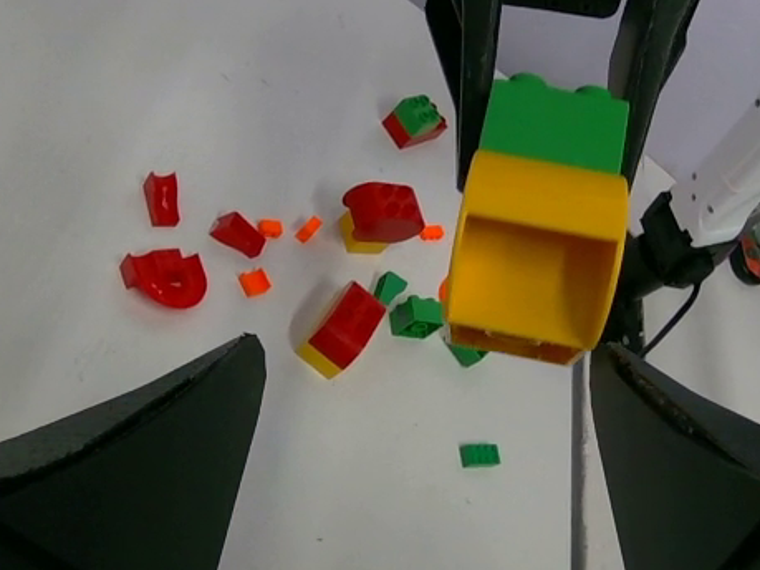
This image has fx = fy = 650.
In reality, the small red lego located at (171, 279) is 4.9 centimetres wide.
Comparing the small red lego located at (171, 279) with the green brick located at (535, 121), the nearer to the camera is the green brick.
